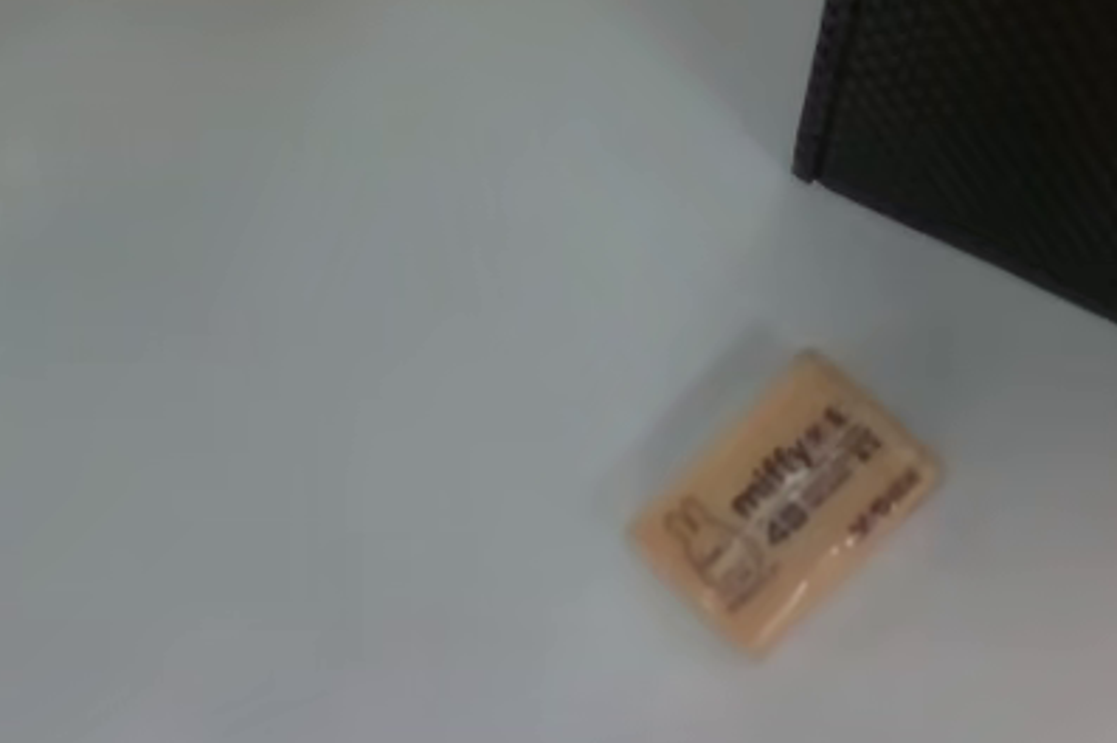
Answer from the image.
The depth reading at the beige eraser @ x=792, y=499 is 8.0 in.
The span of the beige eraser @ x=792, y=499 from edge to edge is 0.9 in.
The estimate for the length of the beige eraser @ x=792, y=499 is 1.3 in.
